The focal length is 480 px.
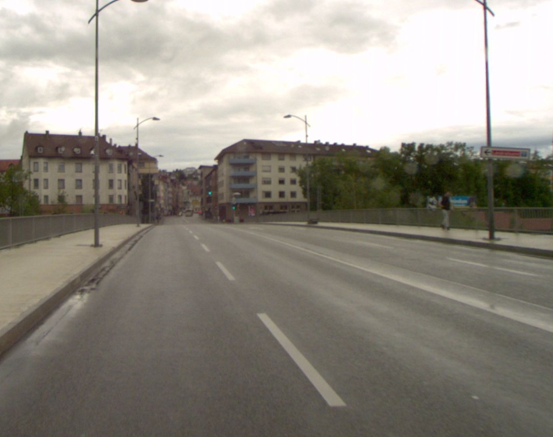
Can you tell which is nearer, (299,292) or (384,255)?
(299,292)

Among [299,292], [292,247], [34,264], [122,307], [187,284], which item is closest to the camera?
[122,307]

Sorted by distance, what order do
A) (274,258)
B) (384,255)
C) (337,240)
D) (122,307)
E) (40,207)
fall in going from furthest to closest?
(40,207) > (337,240) > (384,255) > (274,258) > (122,307)

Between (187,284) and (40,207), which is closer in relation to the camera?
(187,284)

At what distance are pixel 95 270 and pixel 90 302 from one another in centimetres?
340

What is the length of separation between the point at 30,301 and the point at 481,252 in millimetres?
15043

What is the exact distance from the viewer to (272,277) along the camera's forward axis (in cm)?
1061

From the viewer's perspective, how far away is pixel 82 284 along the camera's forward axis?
9.28 meters

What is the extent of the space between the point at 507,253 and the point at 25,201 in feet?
226

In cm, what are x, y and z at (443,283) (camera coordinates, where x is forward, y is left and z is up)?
(1023, -301, -121)

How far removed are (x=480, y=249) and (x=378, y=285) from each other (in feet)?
30.5

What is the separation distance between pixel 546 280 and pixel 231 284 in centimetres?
628

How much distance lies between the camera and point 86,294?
28.4 feet

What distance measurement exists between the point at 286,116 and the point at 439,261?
89.1 feet

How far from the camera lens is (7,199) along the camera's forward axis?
231ft

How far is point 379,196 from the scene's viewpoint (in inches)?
2206

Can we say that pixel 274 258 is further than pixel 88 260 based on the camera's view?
Yes

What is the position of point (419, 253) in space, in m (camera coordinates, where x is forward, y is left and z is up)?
(15.97, -4.04, -1.03)

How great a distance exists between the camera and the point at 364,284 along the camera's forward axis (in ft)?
32.5

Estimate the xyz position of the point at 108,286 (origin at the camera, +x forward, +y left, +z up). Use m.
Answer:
(9.43, 3.47, -1.41)

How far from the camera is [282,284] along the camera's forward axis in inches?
383

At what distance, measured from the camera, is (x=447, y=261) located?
13.8 m

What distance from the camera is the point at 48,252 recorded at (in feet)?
46.1
